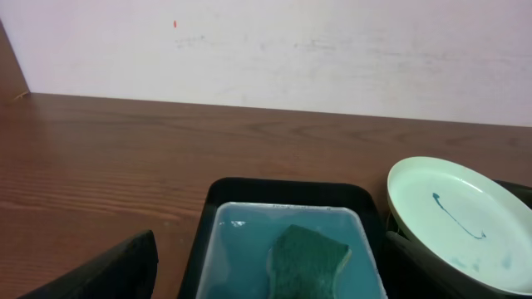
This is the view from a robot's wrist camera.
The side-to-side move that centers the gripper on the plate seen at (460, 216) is 23.9 cm to the right.
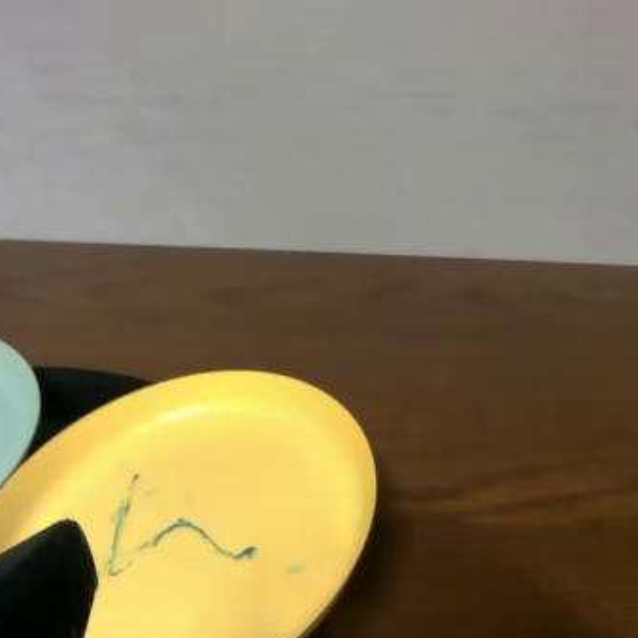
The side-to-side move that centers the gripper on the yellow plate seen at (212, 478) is 8.1 cm to the left.
